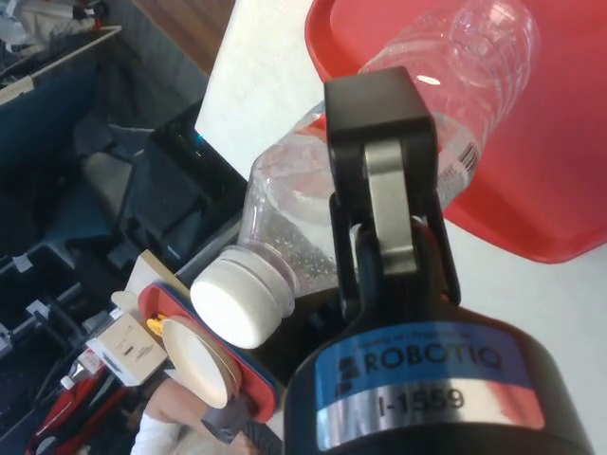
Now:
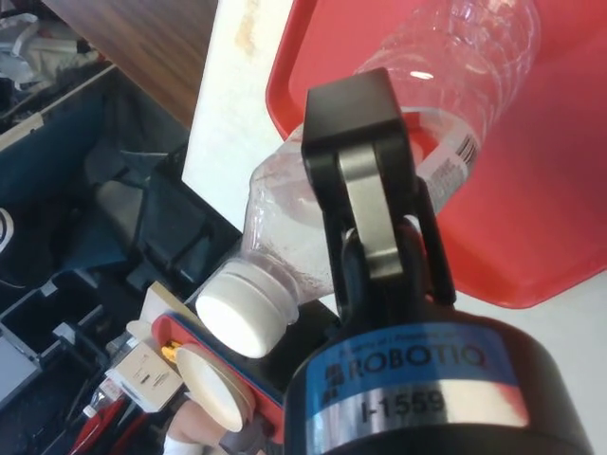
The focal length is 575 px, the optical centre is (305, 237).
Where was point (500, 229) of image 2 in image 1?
[542, 177]
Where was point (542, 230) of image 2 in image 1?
[590, 177]
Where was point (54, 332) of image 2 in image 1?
[27, 309]
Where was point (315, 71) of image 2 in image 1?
[360, 0]
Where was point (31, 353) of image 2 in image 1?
[3, 329]
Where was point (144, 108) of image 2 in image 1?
[137, 81]
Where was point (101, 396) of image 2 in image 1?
[79, 368]
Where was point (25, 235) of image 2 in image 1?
[7, 201]
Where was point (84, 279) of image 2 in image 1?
[62, 256]
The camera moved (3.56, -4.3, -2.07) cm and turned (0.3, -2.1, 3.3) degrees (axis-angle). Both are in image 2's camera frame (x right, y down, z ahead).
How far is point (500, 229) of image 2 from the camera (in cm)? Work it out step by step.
Same point in image 1: (542, 177)
Lens distortion: small
Without the rotation = (542, 177) rotated by (-0.3, 2.1, -3.3) degrees = (563, 165)
Parallax in y = 165 - 229 = -64 px
Pixels from centre = 165 - 237 = -72 px
Depth = (focal length * move down - pixels from centre * move ahead) / parallax = (575 * (-4.3) - (-72) * (-2.07)) / (-64) = (-2472.5 - 149.04) / (-64) = -2621.54 / (-64) = 41.0 cm
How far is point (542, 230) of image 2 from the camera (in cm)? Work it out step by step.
Same point in image 1: (590, 177)
Lens distortion: small
Without the rotation = (590, 177) rotated by (-0.3, 2.1, -3.3) degrees = (613, 162)
Parallax in x = 613 - 542 = 71 px
Pixels from centre = 613 - 305 = 308 px
Depth = (focal length * move right - pixels from centre * move ahead) / parallax = (575 * 3.56 - 308 * (-2.07)) / 71 = (2047 - (-637.56)) / 71 = 2684.56 / 71 = 37.8 cm
